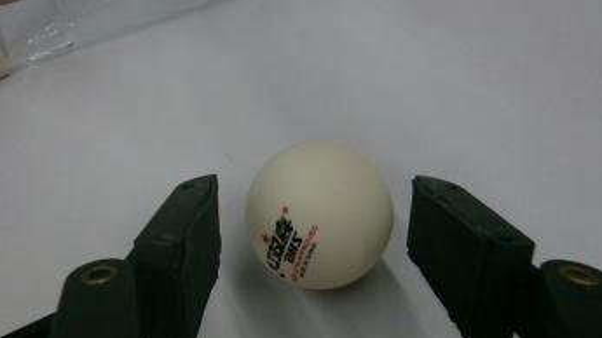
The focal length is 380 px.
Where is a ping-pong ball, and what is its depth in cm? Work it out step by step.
Pixel: (318, 202)
Edges: (320, 141), (320, 288)
Span in pixels = 288 - 141 = 147 px
Actual span ≈ 3.7 cm
Depth = focal length · actual span / span in pixels = 380 · 3.7 / 147 = 9.6 cm
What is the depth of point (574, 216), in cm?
12.7
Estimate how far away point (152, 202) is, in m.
0.126
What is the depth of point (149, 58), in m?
0.157
